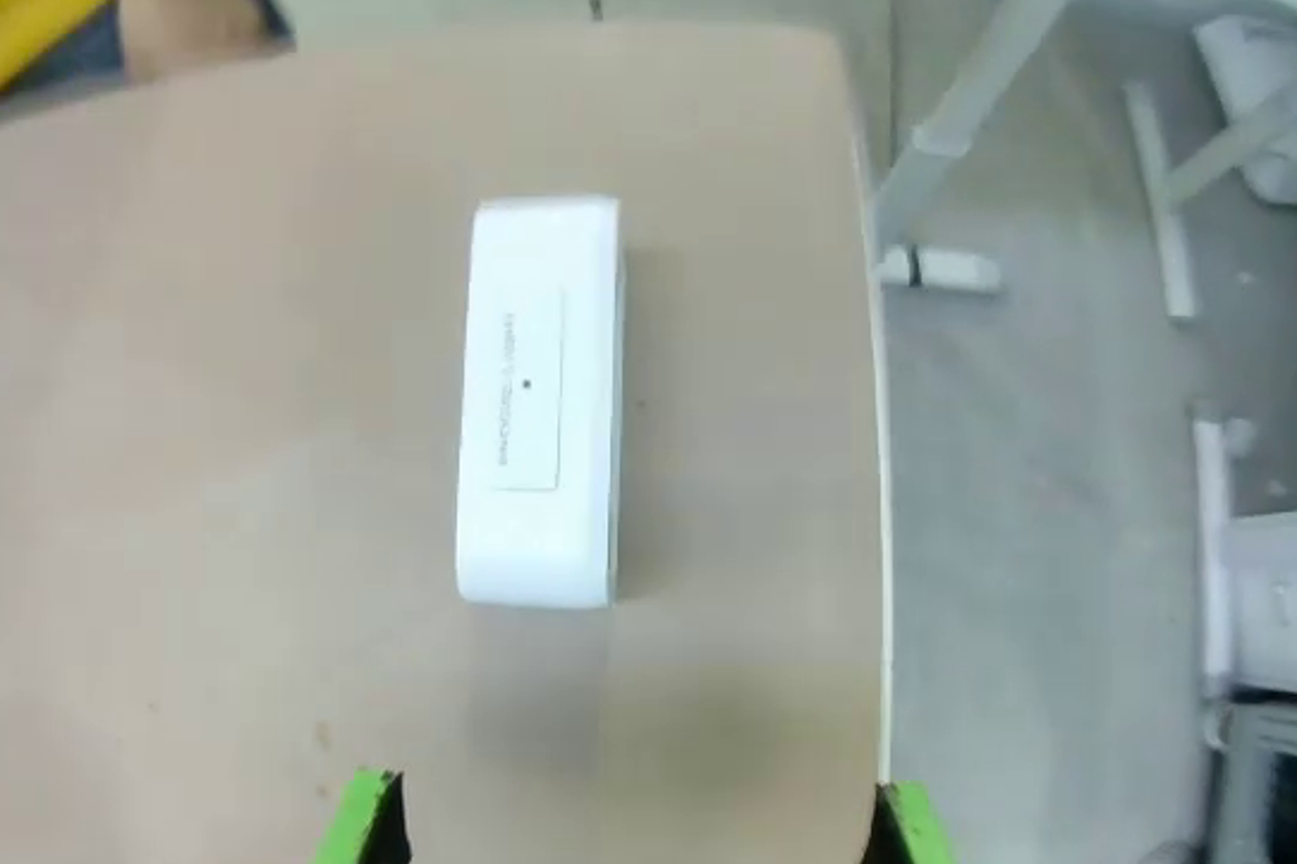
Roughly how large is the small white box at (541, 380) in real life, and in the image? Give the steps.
True span ≈ 13.2 cm
Edge pixels: (533, 604), (549, 200)
Span in pixels = sqrt((549 - 533)^2 + (604 - 200)^2) = 404 px
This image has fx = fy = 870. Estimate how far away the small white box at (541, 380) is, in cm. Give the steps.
Distance from the camera = focal length * true span / span in pixels = 870 * 13.2 / 404 = 28.4 cm
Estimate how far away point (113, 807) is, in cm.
33.5
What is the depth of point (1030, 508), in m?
1.185
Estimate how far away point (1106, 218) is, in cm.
120.5
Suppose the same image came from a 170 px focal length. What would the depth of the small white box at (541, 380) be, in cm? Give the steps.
Distance from the camera = focal length * true span / span in pixels = 170 * 13.2 / 404 = 5.6 cm
